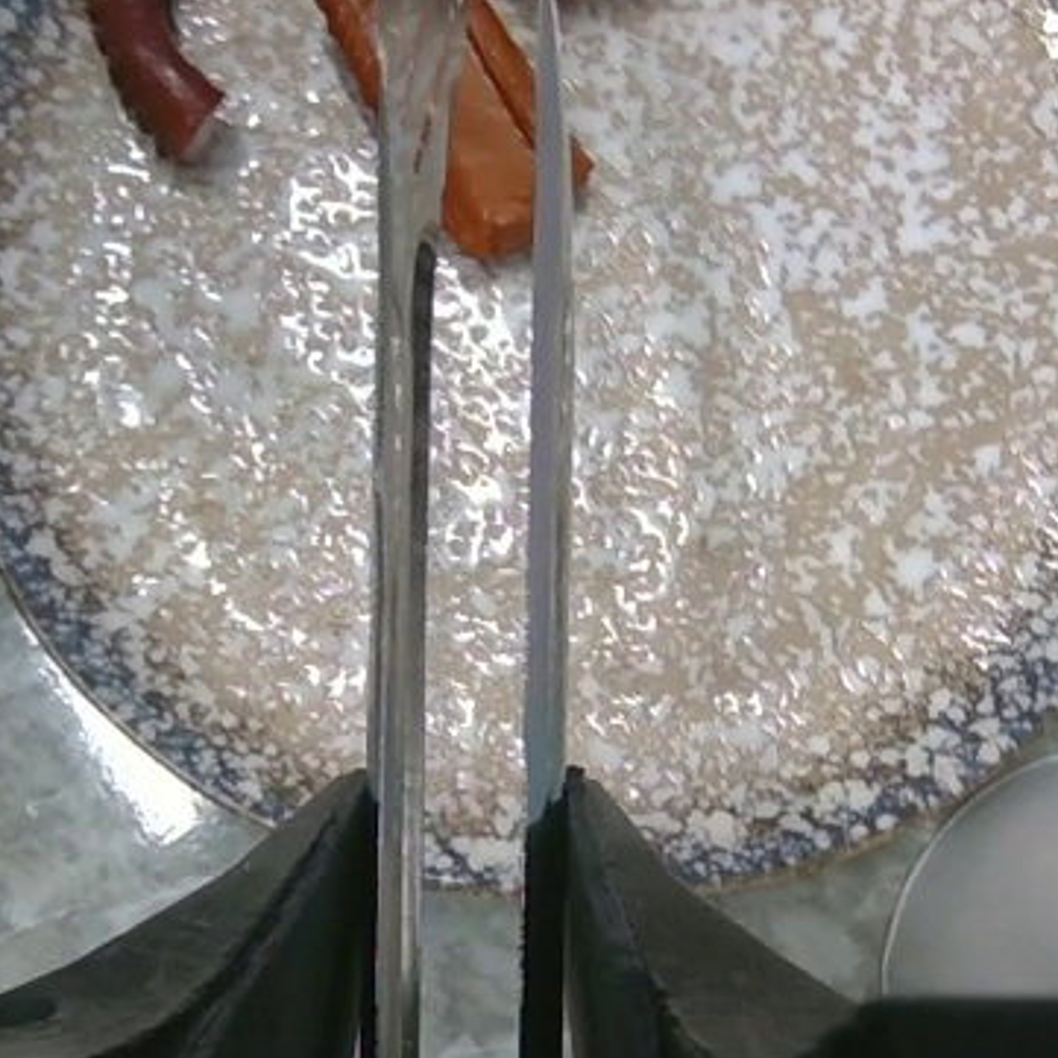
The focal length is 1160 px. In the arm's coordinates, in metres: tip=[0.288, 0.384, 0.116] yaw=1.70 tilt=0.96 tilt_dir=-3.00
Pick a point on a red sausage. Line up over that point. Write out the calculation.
Red sausage: pixel (162, 86)
Where the gripper would land: (488, 784)
Gap right in the image ≈ -0.066 m
Gap up in the image ≈ 0.143 m
Image right, in the arm's axes = (cos(yaw), sin(yaw)) = (cos(1.70), sin(1.70)) = (-0.129, 0.992)
Image up, in the arm's axes = (-sin(yaw), cos(yaw)) = (-0.992, -0.129)
Move = gap right × image right + gap up × image up = -0.066 × (-0.129, 0.992) + 0.143 × (-0.992, -0.129) = (-0.133, -0.084) m
Goal = tip + move = (0.288, 0.384) + (-0.133, -0.084) = (0.155, 0.300) m
Length of the move = √((-0.133)² + (-0.084)²) = 0.157 m
Lined up already (within 0.02 m)? 0.157 ≥ 0.02, so no
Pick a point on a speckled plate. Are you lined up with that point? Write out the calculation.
Speckled plate: pixel (915, 268)
Where the gripper would land: (488, 784)
Gap right in the image ≈ 0.093 m
Gap up in the image ≈ 0.112 m
Image right, in the arm's axes = (cos(yaw), sin(yaw)) = (cos(1.70), sin(1.70)) = (-0.129, 0.992)
Image up, in the arm's axes = (-sin(yaw), cos(yaw)) = (-0.992, -0.129)
Move = gap right × image right + gap up × image up = 0.093 × (-0.129, 0.992) + 0.112 × (-0.992, -0.129) = (-0.123, 0.078) m
Goal = tip + move = (0.288, 0.384) + (-0.123, 0.078) = (0.165, 0.462) m
Length of the move = √((-0.123)² + 0.078²) = 0.146 m
Lined up (within 0.02 m)? 0.146 ≥ 0.02, so no
